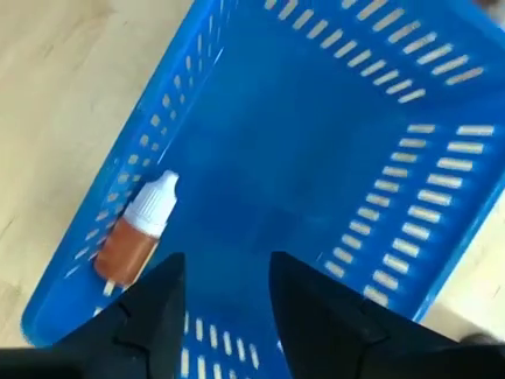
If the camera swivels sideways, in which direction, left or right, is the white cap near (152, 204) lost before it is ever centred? Right.
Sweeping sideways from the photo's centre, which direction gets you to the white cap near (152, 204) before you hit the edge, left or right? Left.
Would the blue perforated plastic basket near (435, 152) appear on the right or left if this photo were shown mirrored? Left.
